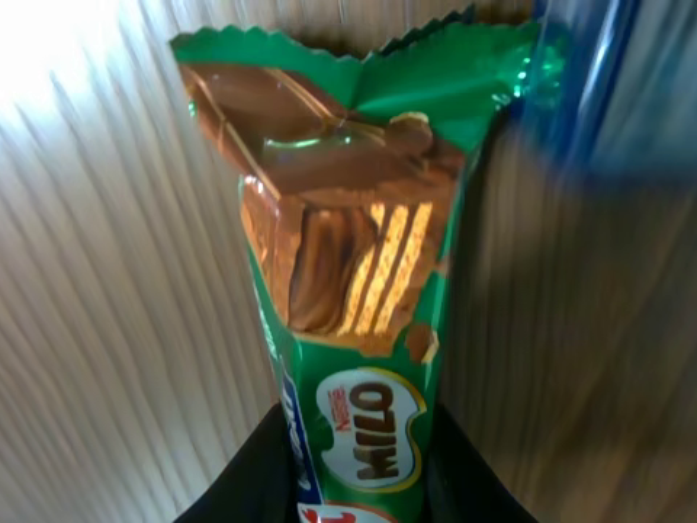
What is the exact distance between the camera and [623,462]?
4.26 inches

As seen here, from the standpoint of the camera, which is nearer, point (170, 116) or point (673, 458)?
point (170, 116)

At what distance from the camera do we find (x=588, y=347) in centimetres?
8.9

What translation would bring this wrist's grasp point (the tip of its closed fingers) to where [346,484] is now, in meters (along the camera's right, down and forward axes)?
(-0.001, -0.002, -0.027)

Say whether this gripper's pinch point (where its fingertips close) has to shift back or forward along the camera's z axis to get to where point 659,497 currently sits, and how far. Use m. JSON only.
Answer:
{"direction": "forward", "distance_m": 0.022}

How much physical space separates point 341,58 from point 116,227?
4.4 centimetres

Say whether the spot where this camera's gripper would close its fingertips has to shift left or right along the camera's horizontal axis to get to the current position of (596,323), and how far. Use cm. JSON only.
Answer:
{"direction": "right", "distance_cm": 4.5}

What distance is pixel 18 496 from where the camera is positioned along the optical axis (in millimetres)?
109

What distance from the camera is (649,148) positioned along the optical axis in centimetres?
6.8

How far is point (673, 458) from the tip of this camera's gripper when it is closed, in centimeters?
7.8

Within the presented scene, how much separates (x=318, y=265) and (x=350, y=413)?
0.071 feet

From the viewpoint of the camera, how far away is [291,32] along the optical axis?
2.34 inches

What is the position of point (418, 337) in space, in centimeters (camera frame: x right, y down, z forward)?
(0.9, 0.9, 5.9)

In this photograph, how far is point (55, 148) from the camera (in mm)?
67

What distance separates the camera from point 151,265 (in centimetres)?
7.7

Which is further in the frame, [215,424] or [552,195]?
[215,424]

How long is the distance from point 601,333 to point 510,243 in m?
0.029

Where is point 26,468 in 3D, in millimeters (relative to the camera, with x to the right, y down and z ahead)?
(-71, 46, 104)

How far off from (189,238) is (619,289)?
74 mm

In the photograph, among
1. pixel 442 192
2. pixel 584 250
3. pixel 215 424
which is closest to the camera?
pixel 442 192

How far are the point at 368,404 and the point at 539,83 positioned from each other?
0.151 feet

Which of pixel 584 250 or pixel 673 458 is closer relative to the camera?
pixel 584 250

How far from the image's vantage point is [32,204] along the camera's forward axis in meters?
0.071

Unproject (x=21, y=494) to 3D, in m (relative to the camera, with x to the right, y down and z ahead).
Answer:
(-0.076, 0.054, 0.109)

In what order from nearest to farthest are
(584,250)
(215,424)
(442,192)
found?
(442,192) → (584,250) → (215,424)

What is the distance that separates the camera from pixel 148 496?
0.363 ft
